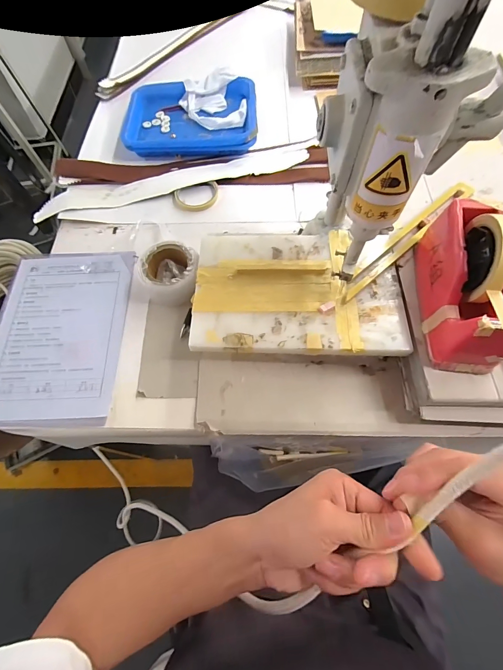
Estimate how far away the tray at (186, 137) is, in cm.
71.4
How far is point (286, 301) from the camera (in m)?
0.466
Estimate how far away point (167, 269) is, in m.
0.514
